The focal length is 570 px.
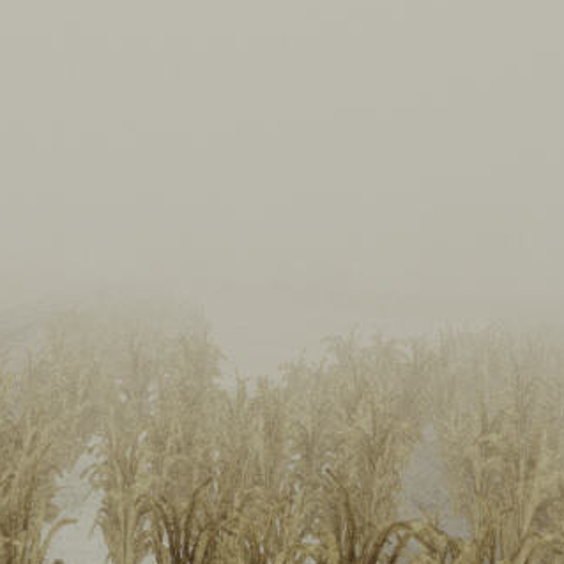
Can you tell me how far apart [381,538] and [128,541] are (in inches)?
125

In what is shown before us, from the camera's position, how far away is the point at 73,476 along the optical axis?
8617 mm

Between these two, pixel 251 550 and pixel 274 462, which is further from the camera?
pixel 274 462

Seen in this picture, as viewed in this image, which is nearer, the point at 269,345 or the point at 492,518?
the point at 492,518

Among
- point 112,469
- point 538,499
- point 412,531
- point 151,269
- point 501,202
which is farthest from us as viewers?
point 501,202

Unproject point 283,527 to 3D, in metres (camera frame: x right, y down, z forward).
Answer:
(0.00, 2.39, 5.39)

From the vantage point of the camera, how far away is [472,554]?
369cm

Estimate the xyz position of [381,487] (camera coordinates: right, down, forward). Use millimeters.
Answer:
(1121, 2384, 6554)

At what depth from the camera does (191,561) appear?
398 cm

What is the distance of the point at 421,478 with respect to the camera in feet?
31.5

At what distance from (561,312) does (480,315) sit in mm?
10915

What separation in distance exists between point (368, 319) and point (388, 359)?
2827 centimetres

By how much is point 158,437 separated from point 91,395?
392 centimetres

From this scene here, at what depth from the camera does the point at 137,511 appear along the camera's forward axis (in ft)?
18.6

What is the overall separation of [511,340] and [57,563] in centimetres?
1488

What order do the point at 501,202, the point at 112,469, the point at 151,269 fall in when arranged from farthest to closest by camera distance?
the point at 501,202
the point at 151,269
the point at 112,469

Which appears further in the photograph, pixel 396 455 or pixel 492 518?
pixel 396 455

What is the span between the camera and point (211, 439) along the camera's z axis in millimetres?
7180
